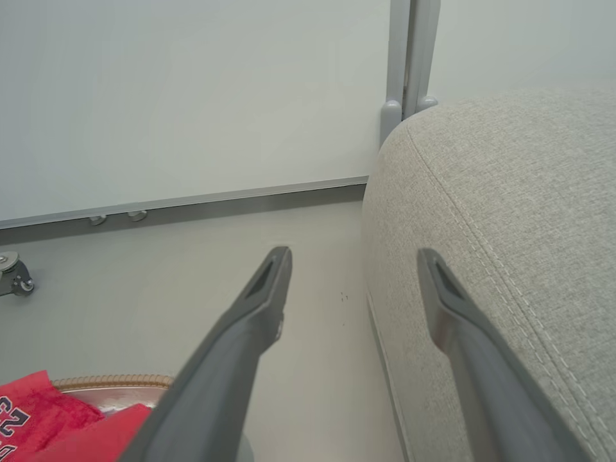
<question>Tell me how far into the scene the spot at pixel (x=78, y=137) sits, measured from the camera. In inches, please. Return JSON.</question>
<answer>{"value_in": 22.9}</answer>
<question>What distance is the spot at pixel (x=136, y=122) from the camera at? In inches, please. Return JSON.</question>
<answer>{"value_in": 22.4}</answer>
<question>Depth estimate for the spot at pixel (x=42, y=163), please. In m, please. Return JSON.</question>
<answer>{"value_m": 0.611}</answer>
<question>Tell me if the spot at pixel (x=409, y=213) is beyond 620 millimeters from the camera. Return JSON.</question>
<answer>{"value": false}</answer>
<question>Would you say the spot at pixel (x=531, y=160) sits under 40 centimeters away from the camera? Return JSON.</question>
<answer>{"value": true}</answer>
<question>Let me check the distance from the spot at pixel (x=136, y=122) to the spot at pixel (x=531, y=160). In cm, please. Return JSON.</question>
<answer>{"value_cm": 59.6}</answer>
